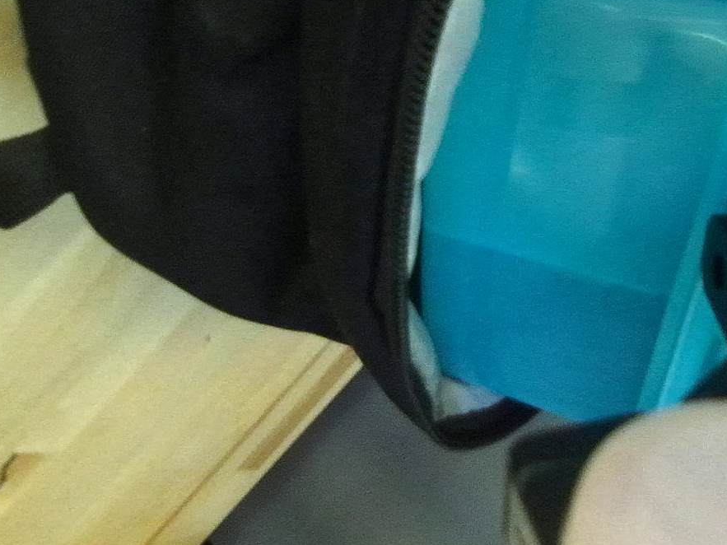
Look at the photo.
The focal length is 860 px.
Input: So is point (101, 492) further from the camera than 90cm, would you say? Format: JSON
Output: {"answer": false}
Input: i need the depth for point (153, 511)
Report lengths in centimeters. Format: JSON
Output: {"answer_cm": 53.6}
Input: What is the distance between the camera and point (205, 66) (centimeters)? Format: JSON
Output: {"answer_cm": 20.1}
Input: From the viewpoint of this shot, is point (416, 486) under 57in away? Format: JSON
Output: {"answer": true}
